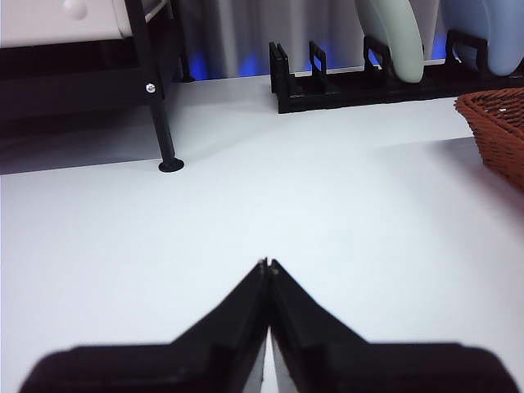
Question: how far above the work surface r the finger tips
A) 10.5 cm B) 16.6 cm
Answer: A) 10.5 cm

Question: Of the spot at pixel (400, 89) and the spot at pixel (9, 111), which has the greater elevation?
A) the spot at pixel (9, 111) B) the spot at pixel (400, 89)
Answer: A) the spot at pixel (9, 111)

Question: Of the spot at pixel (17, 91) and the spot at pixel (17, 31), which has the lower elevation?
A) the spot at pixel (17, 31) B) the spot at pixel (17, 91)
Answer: B) the spot at pixel (17, 91)

